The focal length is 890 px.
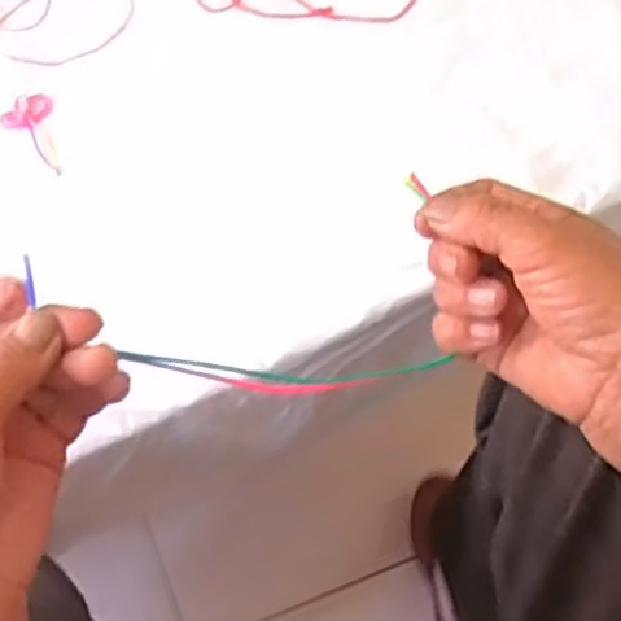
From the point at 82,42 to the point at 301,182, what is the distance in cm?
21.9

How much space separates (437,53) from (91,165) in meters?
0.284

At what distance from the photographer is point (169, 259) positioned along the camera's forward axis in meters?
0.623

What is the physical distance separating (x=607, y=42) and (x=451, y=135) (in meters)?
0.147

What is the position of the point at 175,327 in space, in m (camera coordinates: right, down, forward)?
(-0.090, 0.012, 0.589)

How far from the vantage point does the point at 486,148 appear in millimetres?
673

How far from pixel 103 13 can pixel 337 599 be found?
0.597m

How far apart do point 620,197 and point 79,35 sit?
43.3 centimetres

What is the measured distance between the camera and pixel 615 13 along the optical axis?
2.402 feet

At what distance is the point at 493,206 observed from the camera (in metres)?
0.359

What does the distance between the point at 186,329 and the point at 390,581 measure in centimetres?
45.0

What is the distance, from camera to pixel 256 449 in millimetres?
620

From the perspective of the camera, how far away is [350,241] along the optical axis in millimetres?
629

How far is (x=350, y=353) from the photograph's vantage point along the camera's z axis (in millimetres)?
597

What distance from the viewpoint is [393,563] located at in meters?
0.911

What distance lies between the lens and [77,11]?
29.18 inches

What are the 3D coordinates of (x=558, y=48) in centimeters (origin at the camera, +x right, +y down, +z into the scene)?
(19.1, -20.1, 71.9)

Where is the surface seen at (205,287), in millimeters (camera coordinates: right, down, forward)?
(-72, -15, 611)
